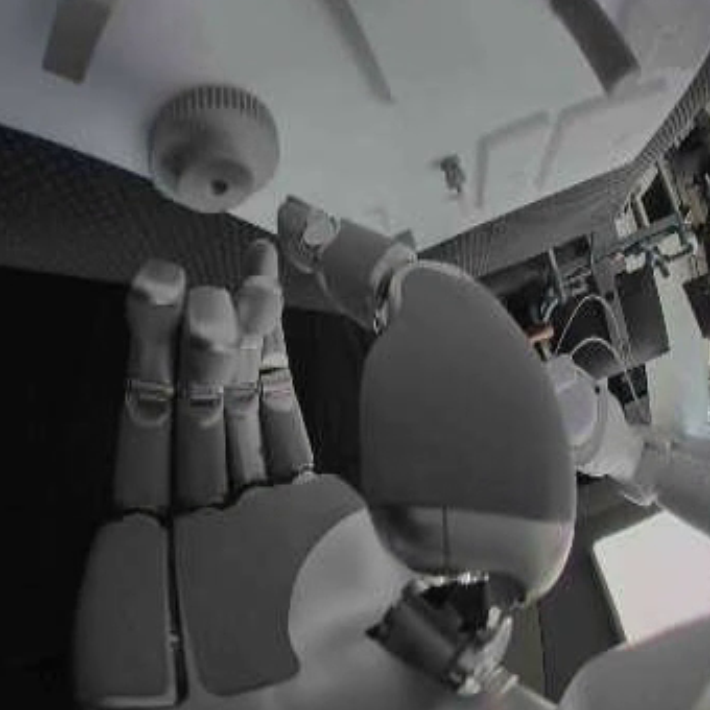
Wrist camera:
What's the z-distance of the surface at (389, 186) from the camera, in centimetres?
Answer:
Roughly 18.7 cm
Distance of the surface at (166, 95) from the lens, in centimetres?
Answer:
Roughly 7.0 cm
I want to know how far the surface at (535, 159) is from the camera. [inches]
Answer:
Roughly 7.1 in
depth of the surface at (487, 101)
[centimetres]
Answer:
Roughly 12.2 cm
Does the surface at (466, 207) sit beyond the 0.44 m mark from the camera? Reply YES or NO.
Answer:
NO
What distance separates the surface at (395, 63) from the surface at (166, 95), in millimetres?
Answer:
Roughly 88 mm
